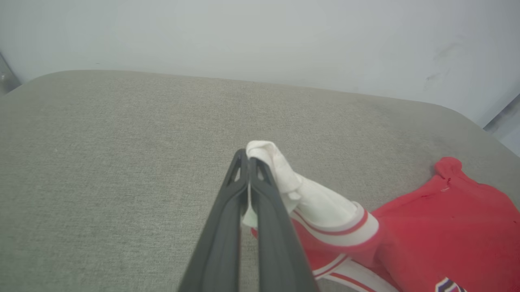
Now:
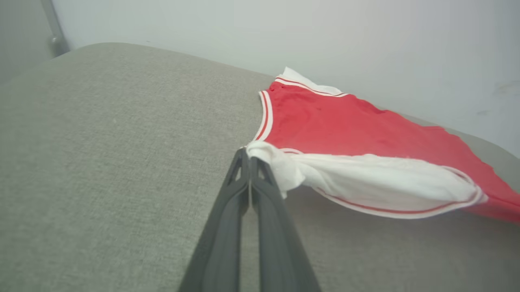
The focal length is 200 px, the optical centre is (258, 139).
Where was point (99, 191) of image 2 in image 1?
[43, 216]
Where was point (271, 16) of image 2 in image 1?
[212, 21]
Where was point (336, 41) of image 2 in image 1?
[278, 35]
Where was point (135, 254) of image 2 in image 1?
[77, 264]
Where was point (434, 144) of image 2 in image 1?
[372, 118]
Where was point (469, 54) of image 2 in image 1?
[404, 27]
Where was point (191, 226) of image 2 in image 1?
[128, 232]
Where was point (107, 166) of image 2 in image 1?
[49, 193]
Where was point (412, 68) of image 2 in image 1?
[355, 49]
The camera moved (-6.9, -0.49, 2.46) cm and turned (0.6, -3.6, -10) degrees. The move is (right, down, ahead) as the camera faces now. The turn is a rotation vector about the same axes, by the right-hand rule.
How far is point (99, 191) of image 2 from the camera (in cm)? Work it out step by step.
Same point in image 1: (43, 216)
Lens distortion: too large to triangulate
Depth ≈ 17.1 cm
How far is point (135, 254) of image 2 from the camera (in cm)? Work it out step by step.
Same point in image 1: (77, 264)
Lens distortion: too large to triangulate
Depth ≈ 14.6 cm
